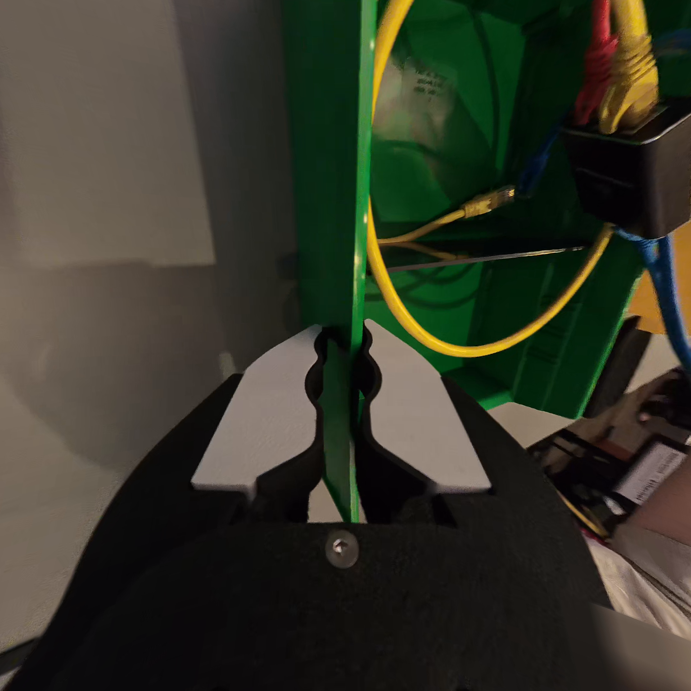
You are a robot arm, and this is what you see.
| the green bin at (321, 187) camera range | 12 centimetres |
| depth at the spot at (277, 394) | 9 centimetres |
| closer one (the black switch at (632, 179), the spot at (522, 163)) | The black switch at (632, 179) |
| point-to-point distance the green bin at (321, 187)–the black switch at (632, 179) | 15 centimetres |
